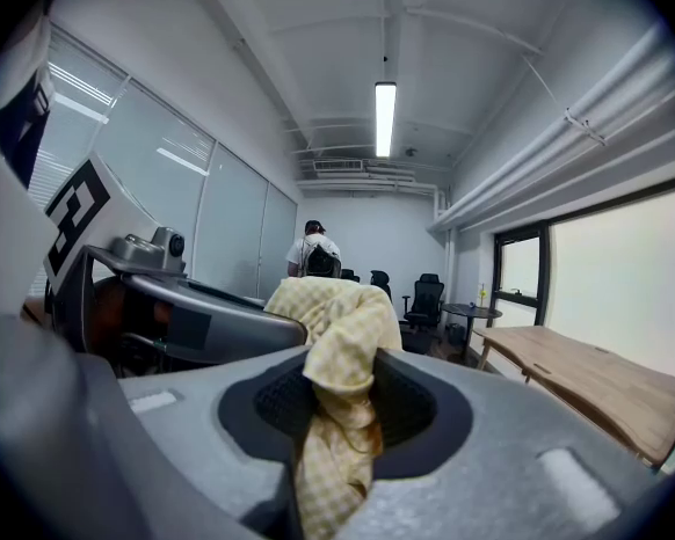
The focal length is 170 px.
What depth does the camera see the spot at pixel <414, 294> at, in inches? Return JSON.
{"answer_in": 131.2}
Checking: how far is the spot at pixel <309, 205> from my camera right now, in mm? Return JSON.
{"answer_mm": 4007}
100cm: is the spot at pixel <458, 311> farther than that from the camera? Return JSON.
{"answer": true}
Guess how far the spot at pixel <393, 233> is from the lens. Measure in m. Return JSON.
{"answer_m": 3.636}
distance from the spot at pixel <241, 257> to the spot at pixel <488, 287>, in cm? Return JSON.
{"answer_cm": 389.4}
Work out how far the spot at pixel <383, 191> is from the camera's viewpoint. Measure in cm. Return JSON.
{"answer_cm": 369.0}
